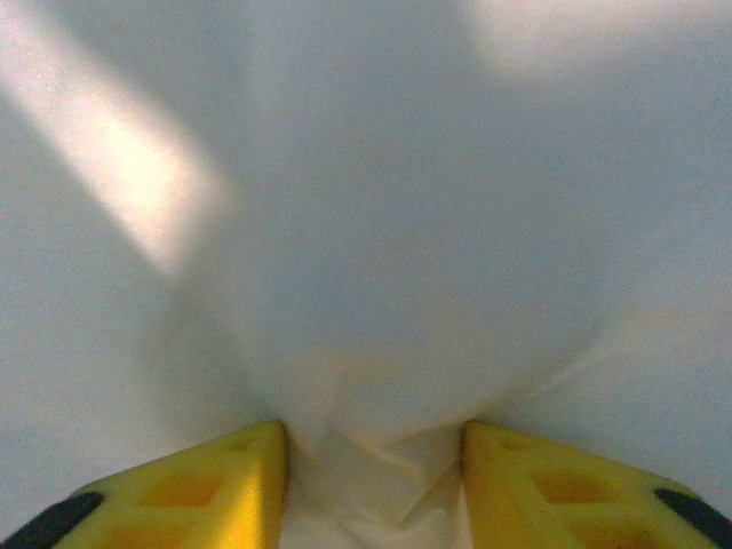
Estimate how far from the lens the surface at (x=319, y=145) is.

Maybe 2.7 inches.

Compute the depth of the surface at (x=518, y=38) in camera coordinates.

About 2.7 inches.

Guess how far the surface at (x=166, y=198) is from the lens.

The surface at (x=166, y=198) sits about 2.8 inches away.

